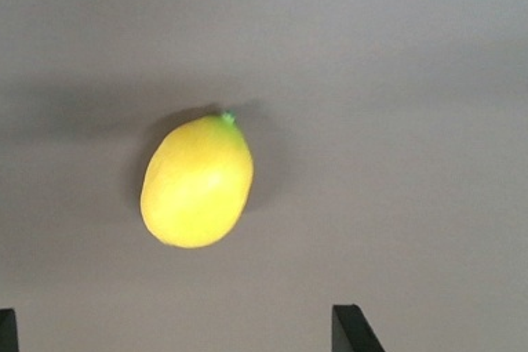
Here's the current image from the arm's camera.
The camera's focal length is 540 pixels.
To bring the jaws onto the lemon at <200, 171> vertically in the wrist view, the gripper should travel 15 mm up.
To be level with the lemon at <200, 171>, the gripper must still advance 136 mm.
